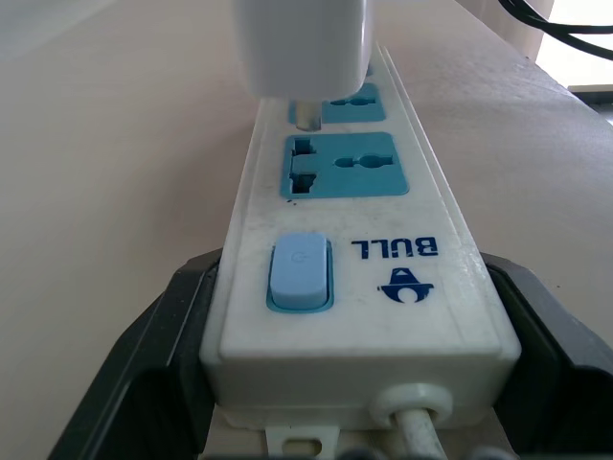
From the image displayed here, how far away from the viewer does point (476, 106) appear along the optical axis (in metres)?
0.197

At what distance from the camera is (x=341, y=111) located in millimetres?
129

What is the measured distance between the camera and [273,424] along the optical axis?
0.080m

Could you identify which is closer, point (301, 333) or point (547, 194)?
point (301, 333)

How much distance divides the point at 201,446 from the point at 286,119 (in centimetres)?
9.7

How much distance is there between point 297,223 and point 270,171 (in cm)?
2.5

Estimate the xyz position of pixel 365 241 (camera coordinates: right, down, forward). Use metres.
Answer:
(0.013, 0.002, 0.081)

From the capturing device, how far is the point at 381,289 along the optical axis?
7.2 centimetres

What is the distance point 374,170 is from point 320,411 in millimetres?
61

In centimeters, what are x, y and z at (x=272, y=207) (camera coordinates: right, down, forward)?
(-0.8, -0.6, 9.2)

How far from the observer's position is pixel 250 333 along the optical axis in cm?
6.6

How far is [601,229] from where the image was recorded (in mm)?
124

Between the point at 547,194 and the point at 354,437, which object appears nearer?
the point at 354,437

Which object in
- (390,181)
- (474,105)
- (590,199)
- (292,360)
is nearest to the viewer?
(292,360)

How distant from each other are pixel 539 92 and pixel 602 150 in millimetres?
64

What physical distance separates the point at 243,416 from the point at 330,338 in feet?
0.093

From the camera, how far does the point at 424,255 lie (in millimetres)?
78

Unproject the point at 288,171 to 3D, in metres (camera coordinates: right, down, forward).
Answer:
(-0.005, -0.016, 0.103)

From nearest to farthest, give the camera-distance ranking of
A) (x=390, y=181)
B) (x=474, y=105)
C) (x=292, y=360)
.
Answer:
(x=292, y=360), (x=390, y=181), (x=474, y=105)

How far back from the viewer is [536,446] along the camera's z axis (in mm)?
67

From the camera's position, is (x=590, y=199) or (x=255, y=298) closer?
(x=255, y=298)

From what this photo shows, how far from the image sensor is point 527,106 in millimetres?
193
